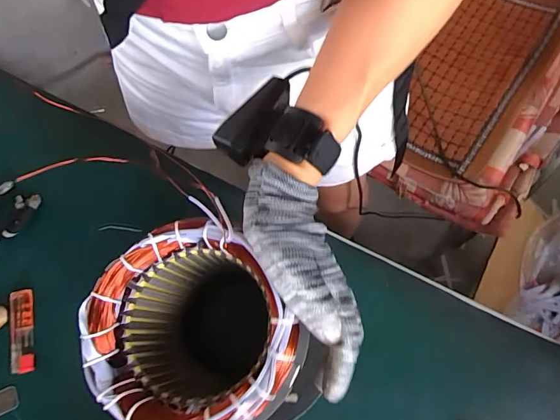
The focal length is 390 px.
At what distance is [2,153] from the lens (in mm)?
534

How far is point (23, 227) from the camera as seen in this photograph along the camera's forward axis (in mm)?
466

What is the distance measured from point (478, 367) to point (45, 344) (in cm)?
45.7

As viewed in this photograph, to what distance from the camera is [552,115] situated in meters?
0.688

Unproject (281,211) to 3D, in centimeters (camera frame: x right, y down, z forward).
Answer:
(0.1, 0.1, 25.5)

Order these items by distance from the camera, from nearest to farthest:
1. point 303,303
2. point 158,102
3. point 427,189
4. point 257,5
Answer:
point 303,303, point 257,5, point 158,102, point 427,189

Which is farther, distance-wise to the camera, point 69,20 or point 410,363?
point 69,20

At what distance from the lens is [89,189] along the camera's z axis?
1.670 feet

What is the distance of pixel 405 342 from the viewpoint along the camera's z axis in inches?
15.85

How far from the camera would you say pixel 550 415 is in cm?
36.6

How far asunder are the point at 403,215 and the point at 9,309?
101.9cm

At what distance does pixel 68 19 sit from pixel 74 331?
55.49 inches

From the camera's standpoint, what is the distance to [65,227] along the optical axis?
48.0 centimetres

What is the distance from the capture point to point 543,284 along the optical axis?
2.796ft

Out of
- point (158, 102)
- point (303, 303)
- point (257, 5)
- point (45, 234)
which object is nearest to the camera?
point (303, 303)

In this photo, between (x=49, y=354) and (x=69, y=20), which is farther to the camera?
(x=69, y=20)

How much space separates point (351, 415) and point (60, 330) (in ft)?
1.087

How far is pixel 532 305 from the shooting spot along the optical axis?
2.682ft

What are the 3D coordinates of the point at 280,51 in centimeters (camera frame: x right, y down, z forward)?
(0.1, -13.7, 34.0)

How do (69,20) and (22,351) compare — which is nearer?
(22,351)

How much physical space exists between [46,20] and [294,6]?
144.0 cm

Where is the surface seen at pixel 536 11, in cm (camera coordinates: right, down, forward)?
(47.8, -36.9, 71.8)

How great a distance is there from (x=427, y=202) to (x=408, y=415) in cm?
42.5
